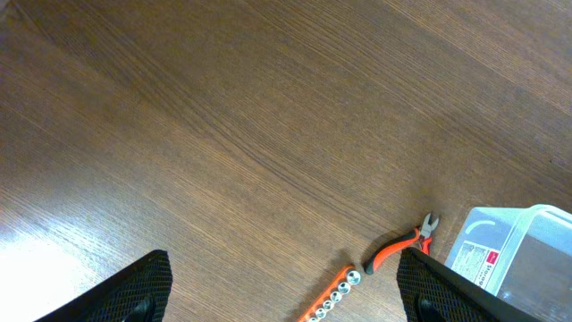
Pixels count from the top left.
The side-to-side move that centers the gripper on the container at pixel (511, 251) is 20.9 cm right.
To line the gripper up with the handle at pixel (384, 249), it needs to move 11.9 cm right.
Looking down the gripper's axis, the fingertips are behind the handle at pixel (384, 249) by 19.9 cm.
The axial distance from the jaws to the container is 13.3 cm.
